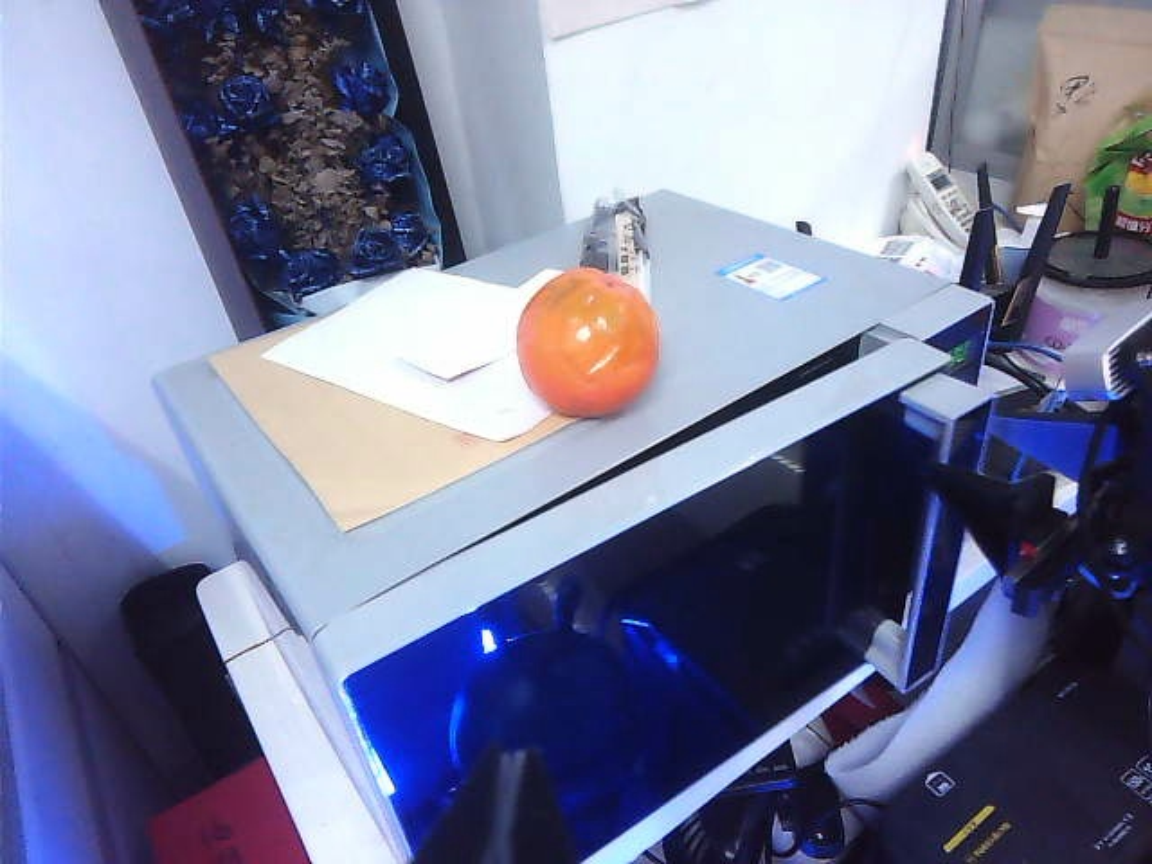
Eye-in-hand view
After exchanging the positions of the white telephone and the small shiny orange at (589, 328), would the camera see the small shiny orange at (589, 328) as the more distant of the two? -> yes
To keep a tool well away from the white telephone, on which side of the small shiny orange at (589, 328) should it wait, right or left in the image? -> left
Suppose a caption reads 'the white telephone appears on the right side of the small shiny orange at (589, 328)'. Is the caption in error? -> no
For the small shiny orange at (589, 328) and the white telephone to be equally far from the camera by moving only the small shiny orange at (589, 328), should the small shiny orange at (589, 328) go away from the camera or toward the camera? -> away from the camera
